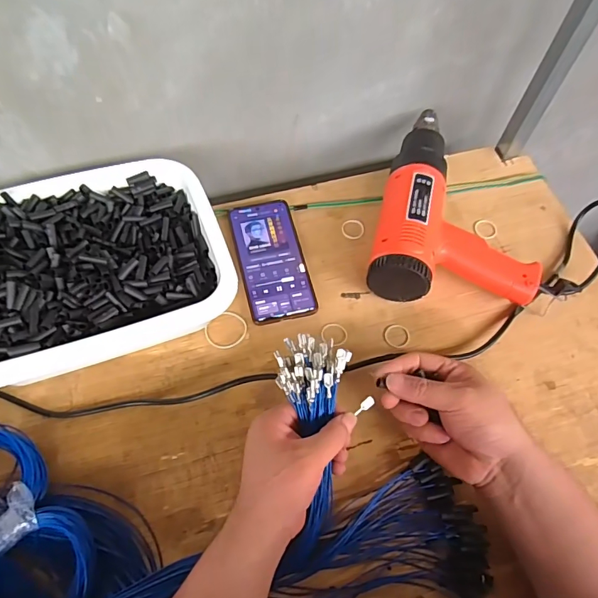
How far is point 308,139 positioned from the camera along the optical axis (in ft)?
2.116

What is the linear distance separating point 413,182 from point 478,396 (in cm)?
27.0

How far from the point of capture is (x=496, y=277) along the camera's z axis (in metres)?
0.507

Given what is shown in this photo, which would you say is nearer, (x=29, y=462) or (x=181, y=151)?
(x=29, y=462)

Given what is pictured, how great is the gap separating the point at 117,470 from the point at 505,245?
0.530m

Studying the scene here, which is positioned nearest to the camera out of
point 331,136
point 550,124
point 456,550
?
point 456,550

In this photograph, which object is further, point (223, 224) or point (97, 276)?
point (223, 224)

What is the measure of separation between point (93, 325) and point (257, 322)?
0.171m

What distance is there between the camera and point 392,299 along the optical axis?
513 mm

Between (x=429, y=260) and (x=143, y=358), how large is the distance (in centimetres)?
33.0

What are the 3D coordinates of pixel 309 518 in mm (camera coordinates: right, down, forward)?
(9, 194, 358)

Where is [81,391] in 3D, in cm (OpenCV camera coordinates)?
(-23.1, 10.1, 45.3)

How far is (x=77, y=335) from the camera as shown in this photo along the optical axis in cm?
40.1

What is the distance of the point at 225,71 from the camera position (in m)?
0.533

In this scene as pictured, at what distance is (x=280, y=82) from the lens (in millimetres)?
565

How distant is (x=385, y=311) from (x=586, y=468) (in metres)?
0.264

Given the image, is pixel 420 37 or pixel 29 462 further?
pixel 420 37

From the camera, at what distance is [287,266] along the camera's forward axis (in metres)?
0.535

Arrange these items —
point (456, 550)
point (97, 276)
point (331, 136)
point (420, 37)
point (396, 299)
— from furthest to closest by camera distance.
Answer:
point (331, 136)
point (420, 37)
point (396, 299)
point (97, 276)
point (456, 550)

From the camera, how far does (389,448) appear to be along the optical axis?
0.432 m

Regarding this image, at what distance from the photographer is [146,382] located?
0.462m

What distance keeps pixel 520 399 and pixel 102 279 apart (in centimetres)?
45.0

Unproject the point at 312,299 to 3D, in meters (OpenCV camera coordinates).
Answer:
(0.015, 0.005, 0.515)
